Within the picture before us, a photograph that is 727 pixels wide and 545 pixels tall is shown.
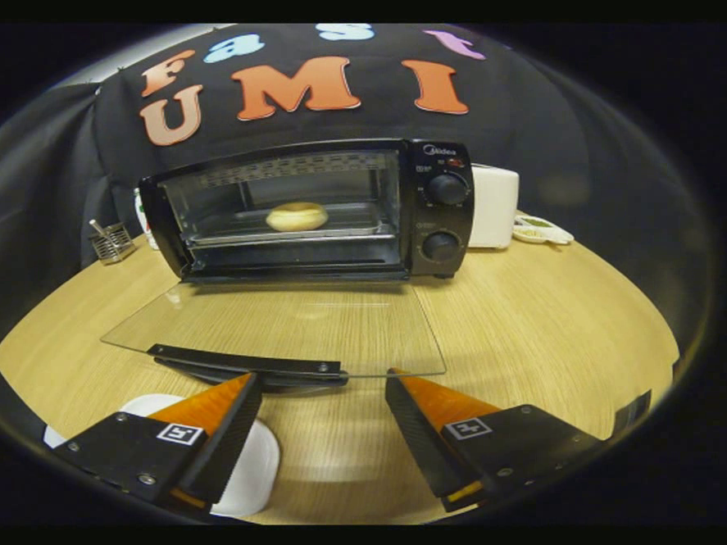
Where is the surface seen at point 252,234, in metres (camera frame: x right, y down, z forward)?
(-0.132, -0.054, 0.299)

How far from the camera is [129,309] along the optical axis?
305mm

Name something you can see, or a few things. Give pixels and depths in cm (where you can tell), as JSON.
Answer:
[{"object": "clear glass oven door", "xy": [280, 324]}, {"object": "small wire rack", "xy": [111, 242]}, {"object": "pale golden round bun", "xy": [297, 216], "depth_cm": 29.4}, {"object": "small flat dish", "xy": [539, 229]}, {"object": "white boxy appliance", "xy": [493, 204], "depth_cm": 31.9}, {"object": "metal tray", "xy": [362, 218]}]

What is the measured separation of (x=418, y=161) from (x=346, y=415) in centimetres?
23.0

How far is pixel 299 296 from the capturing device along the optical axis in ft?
1.02

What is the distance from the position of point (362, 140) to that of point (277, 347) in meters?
0.23

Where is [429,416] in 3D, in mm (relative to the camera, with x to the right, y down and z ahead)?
(29, 66, 92)

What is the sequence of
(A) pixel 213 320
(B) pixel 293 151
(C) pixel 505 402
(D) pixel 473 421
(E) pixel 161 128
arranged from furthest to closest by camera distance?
1. (E) pixel 161 128
2. (A) pixel 213 320
3. (B) pixel 293 151
4. (C) pixel 505 402
5. (D) pixel 473 421

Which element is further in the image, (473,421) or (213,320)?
(213,320)

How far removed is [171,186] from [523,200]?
3.415 feet

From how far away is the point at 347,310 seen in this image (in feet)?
0.92

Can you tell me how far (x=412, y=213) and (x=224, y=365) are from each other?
0.679 feet

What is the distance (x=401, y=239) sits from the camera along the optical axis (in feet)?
0.84

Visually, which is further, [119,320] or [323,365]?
[119,320]

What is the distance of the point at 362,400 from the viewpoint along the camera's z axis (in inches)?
7.13

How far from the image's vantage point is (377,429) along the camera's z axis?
0.509 ft

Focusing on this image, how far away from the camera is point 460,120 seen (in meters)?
0.68

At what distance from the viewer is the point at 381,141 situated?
202 millimetres
